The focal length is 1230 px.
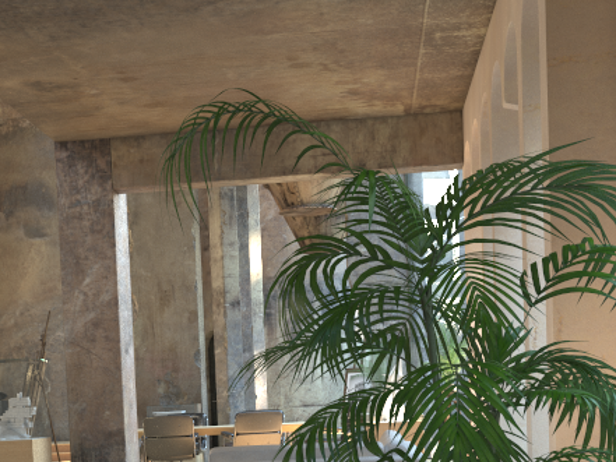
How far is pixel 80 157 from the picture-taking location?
13345 millimetres

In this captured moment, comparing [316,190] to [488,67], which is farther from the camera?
[316,190]

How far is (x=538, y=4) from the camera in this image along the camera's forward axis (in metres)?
7.47

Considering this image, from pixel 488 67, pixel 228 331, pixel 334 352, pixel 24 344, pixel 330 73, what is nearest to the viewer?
pixel 334 352

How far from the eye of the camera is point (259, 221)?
2423 centimetres

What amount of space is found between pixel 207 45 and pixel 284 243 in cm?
1645

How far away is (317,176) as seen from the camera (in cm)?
1330

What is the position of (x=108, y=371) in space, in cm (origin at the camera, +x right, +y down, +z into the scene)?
(-213, 147, 1303)

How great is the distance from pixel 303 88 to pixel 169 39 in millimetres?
2081

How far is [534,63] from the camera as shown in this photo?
325 inches

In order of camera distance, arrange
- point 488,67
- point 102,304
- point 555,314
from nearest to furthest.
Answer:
point 555,314 → point 488,67 → point 102,304

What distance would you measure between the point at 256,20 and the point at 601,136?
3483mm

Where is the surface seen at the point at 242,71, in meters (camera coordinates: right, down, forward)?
(-0.58, -1.34, 11.14)

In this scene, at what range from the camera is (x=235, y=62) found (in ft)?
35.5

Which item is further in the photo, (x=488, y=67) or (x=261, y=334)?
(x=261, y=334)

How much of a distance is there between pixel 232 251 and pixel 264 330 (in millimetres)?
7348

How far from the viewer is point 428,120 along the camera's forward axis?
13.2 metres

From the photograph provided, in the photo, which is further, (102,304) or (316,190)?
(316,190)

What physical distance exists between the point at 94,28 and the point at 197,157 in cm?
372

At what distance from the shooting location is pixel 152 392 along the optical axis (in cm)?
1992

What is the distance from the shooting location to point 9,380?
39.6 metres

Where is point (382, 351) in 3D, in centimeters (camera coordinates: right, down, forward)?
(22, 35, 367)

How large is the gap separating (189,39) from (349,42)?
132 centimetres
